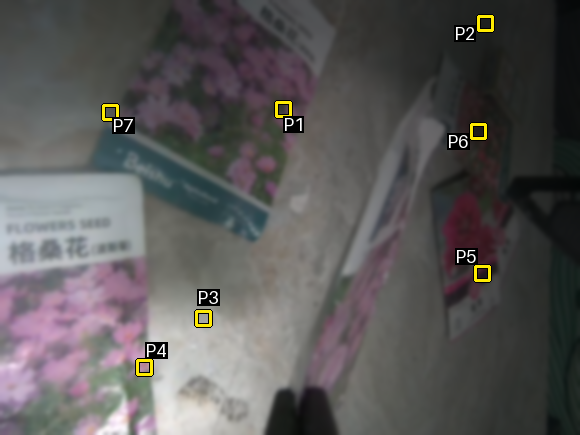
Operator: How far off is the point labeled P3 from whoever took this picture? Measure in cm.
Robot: 22.6
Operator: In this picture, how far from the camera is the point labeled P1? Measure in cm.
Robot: 25.5
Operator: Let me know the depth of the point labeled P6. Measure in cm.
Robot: 41.5
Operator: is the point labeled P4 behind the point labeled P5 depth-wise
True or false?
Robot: False
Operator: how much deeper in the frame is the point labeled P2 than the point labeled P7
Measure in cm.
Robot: 24.0
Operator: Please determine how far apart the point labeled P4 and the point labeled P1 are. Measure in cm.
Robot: 18.2
